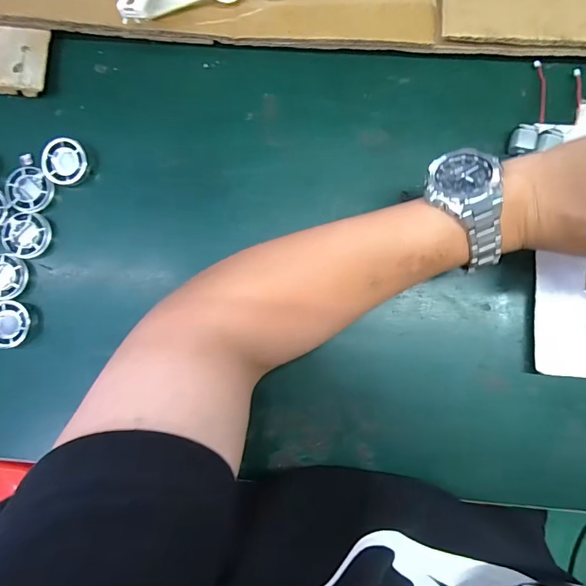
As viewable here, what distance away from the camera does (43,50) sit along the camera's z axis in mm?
338

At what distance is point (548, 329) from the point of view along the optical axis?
0.300 m

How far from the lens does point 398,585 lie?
20.1cm

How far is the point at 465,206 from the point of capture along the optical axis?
0.767 feet

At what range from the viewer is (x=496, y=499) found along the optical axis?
11.67 inches

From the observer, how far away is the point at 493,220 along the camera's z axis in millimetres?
240

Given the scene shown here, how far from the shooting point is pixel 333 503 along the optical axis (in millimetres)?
237

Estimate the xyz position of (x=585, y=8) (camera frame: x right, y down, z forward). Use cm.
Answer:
(24.0, -23.3, 30.8)

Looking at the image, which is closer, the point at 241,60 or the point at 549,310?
the point at 549,310

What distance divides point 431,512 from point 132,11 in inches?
16.93

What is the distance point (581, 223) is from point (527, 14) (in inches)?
8.02

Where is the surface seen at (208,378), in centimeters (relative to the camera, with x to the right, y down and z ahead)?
(-4.8, 4.9, 21.4)

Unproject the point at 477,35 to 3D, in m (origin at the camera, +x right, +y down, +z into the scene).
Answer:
(0.149, -0.208, 0.304)

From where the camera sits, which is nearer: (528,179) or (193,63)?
(528,179)

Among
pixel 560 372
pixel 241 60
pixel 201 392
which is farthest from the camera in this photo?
pixel 241 60

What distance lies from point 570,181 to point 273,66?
0.249 meters

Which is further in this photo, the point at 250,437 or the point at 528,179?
the point at 250,437

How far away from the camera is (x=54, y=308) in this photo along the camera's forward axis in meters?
0.330

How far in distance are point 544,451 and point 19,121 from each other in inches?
20.73

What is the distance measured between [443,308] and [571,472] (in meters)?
0.165

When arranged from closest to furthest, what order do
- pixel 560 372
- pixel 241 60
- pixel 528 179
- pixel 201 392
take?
pixel 201 392
pixel 528 179
pixel 560 372
pixel 241 60

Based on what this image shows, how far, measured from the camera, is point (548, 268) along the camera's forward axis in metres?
0.304

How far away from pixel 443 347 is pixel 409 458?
0.094m
